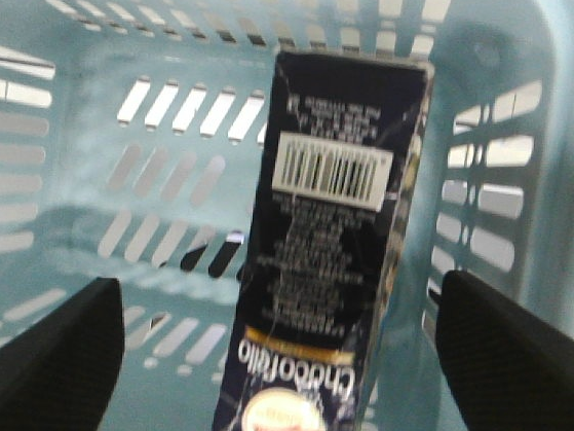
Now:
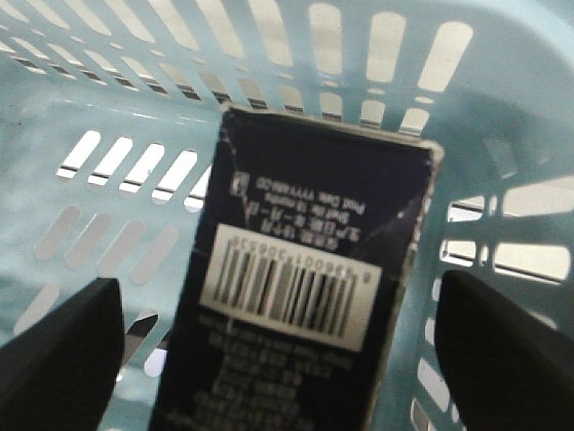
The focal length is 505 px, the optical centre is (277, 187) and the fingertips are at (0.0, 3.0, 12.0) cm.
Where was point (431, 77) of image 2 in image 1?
[432, 9]
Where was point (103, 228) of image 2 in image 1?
[162, 161]
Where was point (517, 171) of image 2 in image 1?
[501, 82]
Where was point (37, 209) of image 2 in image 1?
[104, 148]
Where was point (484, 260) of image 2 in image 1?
[479, 161]
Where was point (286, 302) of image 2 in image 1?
[330, 180]
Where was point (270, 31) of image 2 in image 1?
out of view
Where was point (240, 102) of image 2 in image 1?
[272, 42]
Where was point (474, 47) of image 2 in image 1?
out of view
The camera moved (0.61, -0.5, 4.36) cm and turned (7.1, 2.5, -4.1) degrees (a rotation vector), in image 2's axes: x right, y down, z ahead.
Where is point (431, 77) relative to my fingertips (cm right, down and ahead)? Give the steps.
In image 1: (432, 9)
Lens distortion: small
Without the rotation = (432, 9) rotated by (-7.1, -2.5, 4.1) degrees = (413, 89)
Parallax in x = 413 - 431 = -18 px
Pixels from centre = 413 - 277 = 136 px
Depth = (focal length * move right - pixels from centre * move ahead) / parallax = (505 * 0.61 - 136 * 4.36) / (-18) = (308.05 - 592.96) / (-18) = -284.91 / (-18) = 15.8 cm
Right of the camera = (x - centre x) * depth / focal length = (431 - 277) * 15.8 / 505 = 4.8 cm
Down from the camera = (y - centre y) * depth / focal length = (77 - 187) * 15.8 / 505 = -3.4 cm
Offset = (right, down, depth) - fingertips = (4.8, -3.4, 15.8) - (0.0, 3.0, 12.0) = (4.8, -6.4, 3.8) cm
Would closing now pinch that exact spot? no
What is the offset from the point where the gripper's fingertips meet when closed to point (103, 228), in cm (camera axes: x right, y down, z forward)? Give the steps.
In image 1: (162, 161)
Lens distortion: small
Without the rotation = (162, 161) rotated by (-7.1, -2.5, 4.1) degrees = (138, 215)
Parallax in x = 138 - 103 = 35 px
Pixels from centre = 138 - 277 = -139 px
Depth = (focal length * move right - pixels from centre * move ahead) / parallax = (505 * 0.61 - (-139) * 4.36) / 35 = (308.05 - (-606.04)) / 35 = 914.09 / 35 = 26.1 cm
Right of the camera = (x - centre x) * depth / focal length = (103 - 277) * 26.1 / 505 = -9.0 cm
Down from the camera = (y - centre y) * depth / focal length = (228 - 187) * 26.1 / 505 = 2.1 cm
Offset = (right, down, depth) - fingertips = (-9.0, 2.1, 26.1) - (0.0, 3.0, 12.0) = (-9.0, -0.9, 14.1) cm
Would closing now pinch that exact spot? no
